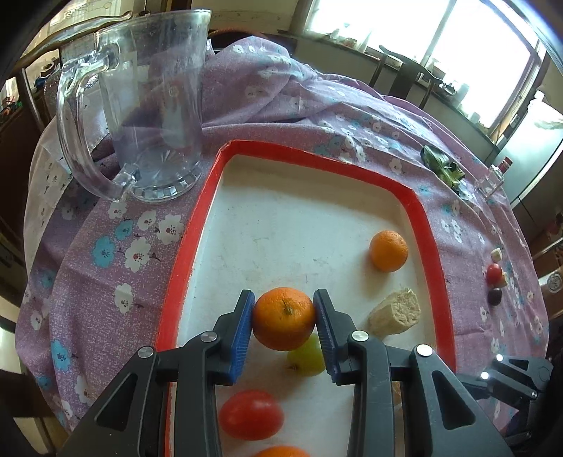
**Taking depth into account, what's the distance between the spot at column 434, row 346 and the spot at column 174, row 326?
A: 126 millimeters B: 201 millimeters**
B

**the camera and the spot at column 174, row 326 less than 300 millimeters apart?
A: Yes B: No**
A

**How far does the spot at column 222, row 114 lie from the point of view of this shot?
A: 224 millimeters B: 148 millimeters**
A

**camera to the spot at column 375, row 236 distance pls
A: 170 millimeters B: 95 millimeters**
A

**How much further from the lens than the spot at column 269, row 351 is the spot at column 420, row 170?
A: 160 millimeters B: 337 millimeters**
A

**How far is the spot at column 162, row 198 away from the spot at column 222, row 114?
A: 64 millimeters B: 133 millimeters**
B

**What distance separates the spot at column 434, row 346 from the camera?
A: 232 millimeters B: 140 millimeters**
B

